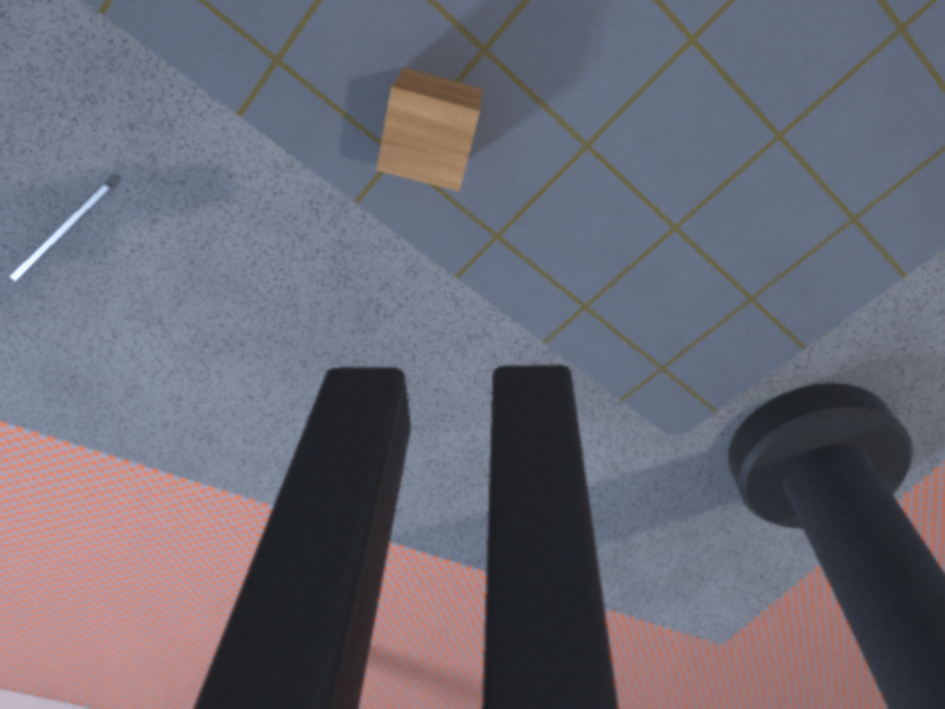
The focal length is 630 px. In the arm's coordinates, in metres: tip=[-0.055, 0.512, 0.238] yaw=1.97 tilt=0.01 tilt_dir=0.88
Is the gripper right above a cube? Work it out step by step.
Cube: pixel (428, 128)
Going straight down, the gripper lands at: (482, 113)
Offset right in the image ~ -0.018 m
Offset up in the image ~ 0.003 m
Image right, in the arm's axes = (cos(yaw), sin(yaw)) = (cos(1.97), sin(1.97)) = (-0.389, 0.921)
Image up, in the arm's axes = (-sin(yaw), cos(yaw)) = (-0.921, -0.389)
Move = offset right * image right + offset up * image up = -0.018 * (-0.389, 0.921) + 0.003 * (-0.921, -0.389) = (0.004, -0.018) m
New position = tip + move = (-0.055, 0.512) + (0.004, -0.018) = (-0.051, 0.494) m
Distance to move = sqrt(0.004**2 + (-0.018)**2) = 0.018 m
Lined up (within 0.02 m)? 0.018 < 0.02, so yes
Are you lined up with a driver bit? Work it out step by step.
Driver bit: pixel (63, 230)
Going straight down, the gripper lands at: (482, 113)
Offset right in the image ~ -0.180 m
Offset up in the image ~ -0.049 m
Image right, in the arm's axes = (cos(yaw), sin(yaw)) = (cos(1.97), sin(1.97)) = (-0.389, 0.921)
Image up, in the arm's axes = (-sin(yaw), cos(yaw)) = (-0.921, -0.389)
Move = offset right * image right + offset up * image up = -0.180 * (-0.389, 0.921) + (-0.049) * (-0.921, -0.389) = (0.115, -0.147) m
New position = tip + move = (-0.055, 0.512) + (0.115, -0.147) = (0.060, 0.365) m
Distance to move = sqrt(0.115**2 + (-0.147)**2) = 0.187 m
Lined up (within 0.02 m)? 0.187 >= 0.02, so no
